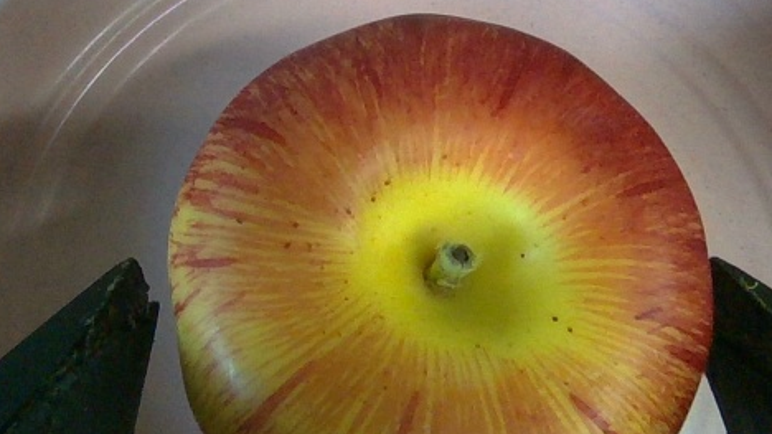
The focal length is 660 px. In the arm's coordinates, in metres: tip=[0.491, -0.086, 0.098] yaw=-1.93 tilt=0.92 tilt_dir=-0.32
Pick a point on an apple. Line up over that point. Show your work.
Apple: pixel (442, 271)
Spot straight below the gripper: (408, 268)
Offset right in the image ≈ 0.002 m
Offset up in the image ≈ -0.006 m
Image right, in the arm's axes = (cos(yaw), sin(yaw)) = (cos(-1.93), sin(-1.93)) = (-0.352, -0.936)
Image up, in the arm's axes = (-sin(yaw), cos(yaw)) = (0.936, -0.352)
Move = offset right × image right + offset up × image up = 0.002 × (-0.352, -0.936) + (-0.006) × (0.936, -0.352) = (-0.006, 0.000) m
Goal = tip + move = (0.491, -0.086) + (-0.006, 0.000) = (0.485, -0.086) m
Distance to move = √((-0.006)² + 0.000²) = 0.006 m
Lined up before the move (within 0.02 m)? 0.006 < 0.02, so yes
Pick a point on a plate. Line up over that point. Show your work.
Plate: pixel (71, 103)
Spot straight below the gripper: (408, 268)
Offset right in the image ≈ -0.069 m
Offset up in the image ≈ 0.039 m
Image right, in the arm's axes = (cos(yaw), sin(yaw)) = (cos(-1.93), sin(-1.93)) = (-0.352, -0.936)
Image up, in the arm's axes = (-sin(yaw), cos(yaw)) = (0.936, -0.352)
Move = offset right × image right + offset up × image up = -0.069 × (-0.352, -0.936) + 0.039 × (0.936, -0.352) = (0.061, 0.051) m
Goal = tip + move = (0.491, -0.086) + (0.061, 0.051) = (0.552, -0.035) m
Distance to move = √(0.061² + 0.051²) = 0.080 m
Lined up before the move (within 0.02 m)? 0.080 ≥ 0.02, so no
